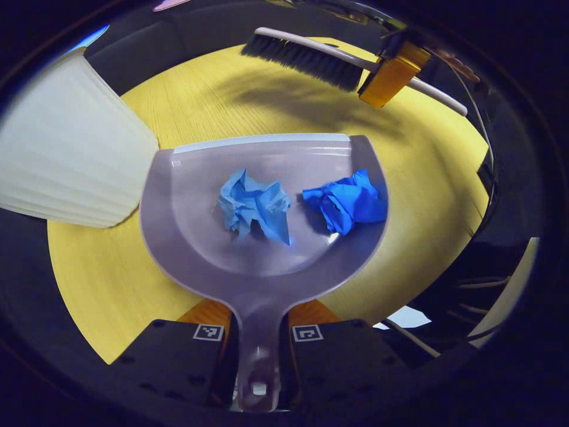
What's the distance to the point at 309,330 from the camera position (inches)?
Around 2.9 in.
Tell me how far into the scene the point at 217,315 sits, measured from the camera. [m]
Around 0.088 m.
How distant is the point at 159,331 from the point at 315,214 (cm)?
Around 13.6 cm.
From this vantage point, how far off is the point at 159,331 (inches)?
Around 2.3 in.
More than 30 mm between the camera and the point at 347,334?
Yes.
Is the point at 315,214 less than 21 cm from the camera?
Yes.
